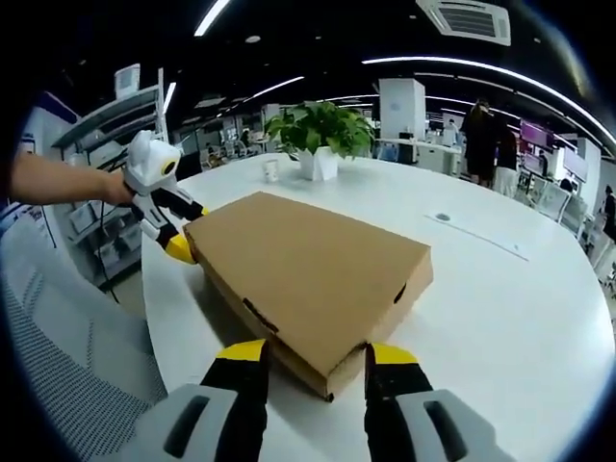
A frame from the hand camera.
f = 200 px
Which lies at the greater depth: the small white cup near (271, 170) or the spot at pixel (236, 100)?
spot at pixel (236, 100)
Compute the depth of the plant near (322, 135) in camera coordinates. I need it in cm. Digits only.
58.2
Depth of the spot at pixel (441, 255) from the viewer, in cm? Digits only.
30.8
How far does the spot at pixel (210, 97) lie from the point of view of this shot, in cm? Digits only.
404.2
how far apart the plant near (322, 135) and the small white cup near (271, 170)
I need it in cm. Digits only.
25.5
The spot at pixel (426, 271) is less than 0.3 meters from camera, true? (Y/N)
Y
